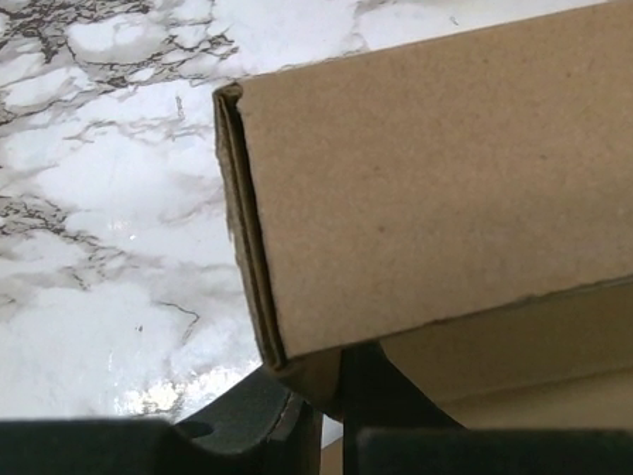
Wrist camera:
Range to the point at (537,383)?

6.5 in

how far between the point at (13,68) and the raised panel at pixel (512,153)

9.1 in

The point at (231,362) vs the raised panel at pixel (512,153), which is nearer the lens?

the raised panel at pixel (512,153)

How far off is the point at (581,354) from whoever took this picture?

6.5 in

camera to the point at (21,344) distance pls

7.6 in

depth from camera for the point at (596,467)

1.2 in

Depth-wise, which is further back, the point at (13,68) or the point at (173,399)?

the point at (13,68)

